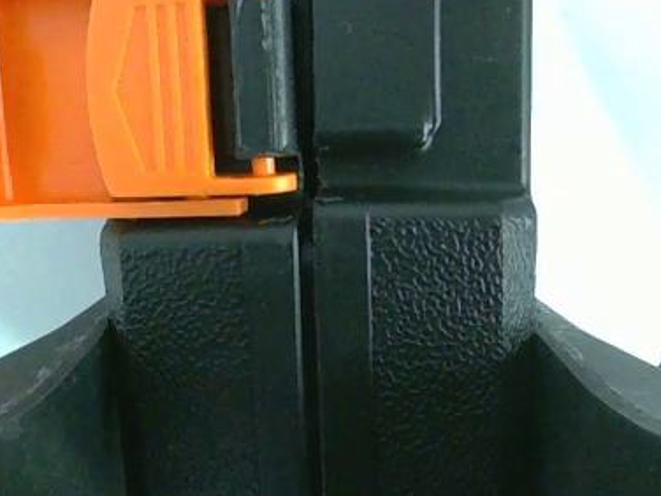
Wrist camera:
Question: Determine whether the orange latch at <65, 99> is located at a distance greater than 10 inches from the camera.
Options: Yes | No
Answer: No

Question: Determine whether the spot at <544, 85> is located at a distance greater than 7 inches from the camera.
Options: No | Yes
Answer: Yes

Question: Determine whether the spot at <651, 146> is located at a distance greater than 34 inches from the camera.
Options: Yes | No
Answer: No

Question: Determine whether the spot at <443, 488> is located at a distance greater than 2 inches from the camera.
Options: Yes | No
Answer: Yes

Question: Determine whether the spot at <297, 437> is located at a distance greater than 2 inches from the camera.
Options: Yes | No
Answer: Yes

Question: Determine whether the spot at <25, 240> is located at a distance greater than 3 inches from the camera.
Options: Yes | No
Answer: Yes

